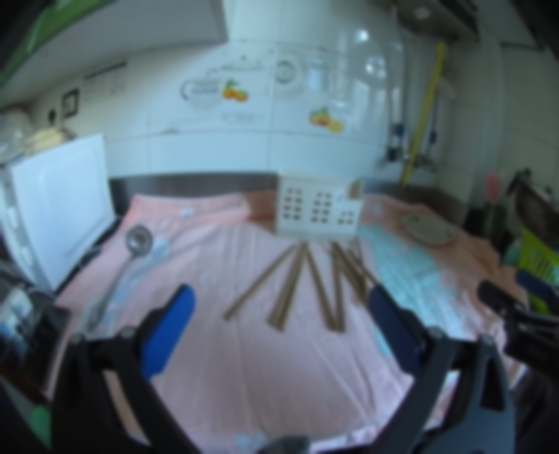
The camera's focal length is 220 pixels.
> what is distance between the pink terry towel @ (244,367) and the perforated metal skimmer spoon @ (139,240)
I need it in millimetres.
324 mm
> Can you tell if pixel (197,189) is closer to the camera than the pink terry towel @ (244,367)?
No
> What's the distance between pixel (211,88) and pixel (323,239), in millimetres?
459 mm
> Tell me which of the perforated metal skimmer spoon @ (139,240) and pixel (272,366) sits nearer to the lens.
Pixel (272,366)
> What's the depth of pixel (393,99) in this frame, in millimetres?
505 mm
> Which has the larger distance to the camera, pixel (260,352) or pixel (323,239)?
Pixel (323,239)
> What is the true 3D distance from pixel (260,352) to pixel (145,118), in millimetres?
580 mm
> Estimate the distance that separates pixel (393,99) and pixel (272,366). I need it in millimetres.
712 mm
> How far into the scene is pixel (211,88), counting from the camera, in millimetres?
432 mm
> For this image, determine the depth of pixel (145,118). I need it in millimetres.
427 mm
